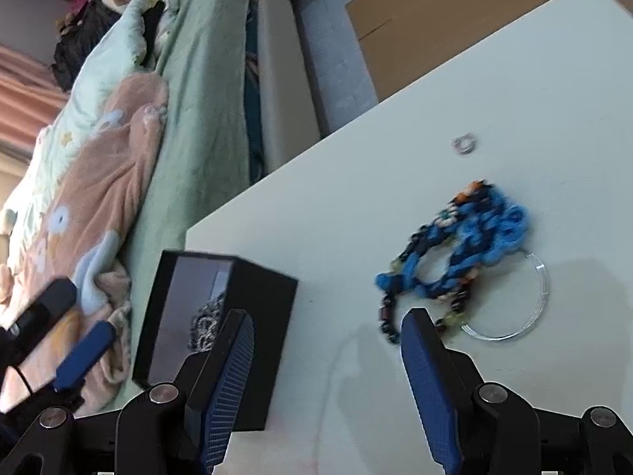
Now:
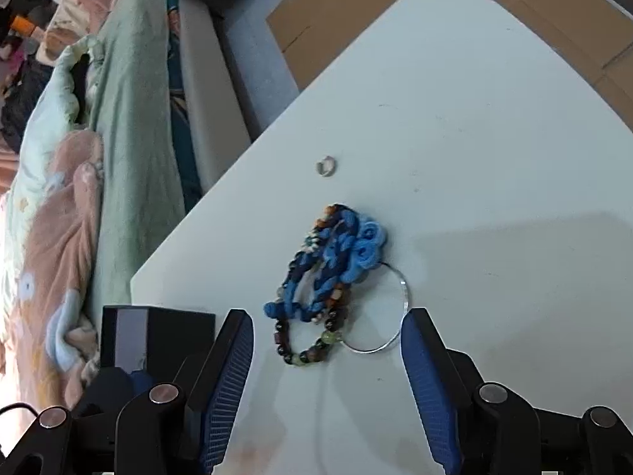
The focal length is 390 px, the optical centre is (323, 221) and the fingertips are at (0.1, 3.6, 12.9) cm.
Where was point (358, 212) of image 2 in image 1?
[503, 193]
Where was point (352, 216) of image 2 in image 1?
[497, 195]
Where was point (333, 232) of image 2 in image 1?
[474, 209]
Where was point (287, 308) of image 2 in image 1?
[407, 281]
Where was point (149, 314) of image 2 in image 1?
[234, 263]
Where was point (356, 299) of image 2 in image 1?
[486, 282]
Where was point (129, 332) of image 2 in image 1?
[191, 282]
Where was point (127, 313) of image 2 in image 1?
[190, 262]
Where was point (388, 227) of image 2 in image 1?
[533, 213]
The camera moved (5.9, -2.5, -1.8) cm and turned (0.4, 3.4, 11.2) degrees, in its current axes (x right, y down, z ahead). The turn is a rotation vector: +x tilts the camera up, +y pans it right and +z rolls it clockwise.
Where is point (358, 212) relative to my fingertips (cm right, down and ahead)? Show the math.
In image 1: (503, 193)
Lens distortion: too large to triangulate
Depth by eye ≈ 22.0 cm
Right of the camera = (x - centre x) · depth / focal length = (358 - 323) · 22.0 / 390 = 2.0 cm
Down from the camera = (y - centre y) · depth / focal length = (212 - 221) · 22.0 / 390 = -0.5 cm
From the fingertips = (right, down, depth) - fingertips = (2.0, -0.5, 22.0) - (0.1, 3.6, 12.9) = (1.9, -4.1, 9.1) cm
Would closing now pinch that exact spot? no
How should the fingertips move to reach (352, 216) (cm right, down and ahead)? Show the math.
In image 1: (497, 195)
Lens distortion: too large to triangulate
Depth by eye ≈ 20.5 cm
Right of the camera = (x - centre x) · depth / focal length = (352 - 323) · 20.5 / 390 = 1.5 cm
Down from the camera = (y - centre y) · depth / focal length = (216 - 221) · 20.5 / 390 = -0.3 cm
From the fingertips = (right, down, depth) - fingertips = (1.5, -0.3, 20.5) - (0.1, 3.6, 12.9) = (1.4, -3.9, 7.6) cm
Would closing now pinch that exact spot? no
